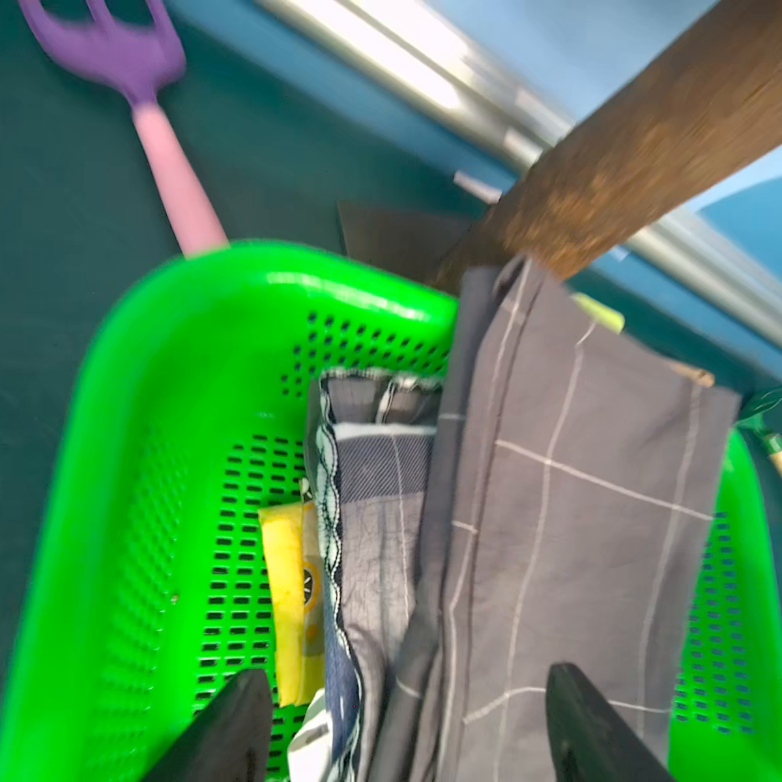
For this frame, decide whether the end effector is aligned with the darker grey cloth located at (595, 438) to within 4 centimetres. No
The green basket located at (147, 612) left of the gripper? Yes
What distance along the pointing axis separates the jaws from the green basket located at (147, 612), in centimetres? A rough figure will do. 5 centimetres
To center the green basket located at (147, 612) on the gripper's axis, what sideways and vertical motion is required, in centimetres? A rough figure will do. Left by 10 centimetres, down by 5 centimetres
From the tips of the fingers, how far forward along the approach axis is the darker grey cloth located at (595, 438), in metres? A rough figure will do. 0.12 metres
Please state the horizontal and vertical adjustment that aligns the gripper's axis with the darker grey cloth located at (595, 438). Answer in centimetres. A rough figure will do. Right by 9 centimetres, down by 2 centimetres
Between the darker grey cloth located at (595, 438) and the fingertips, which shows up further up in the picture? The darker grey cloth located at (595, 438)
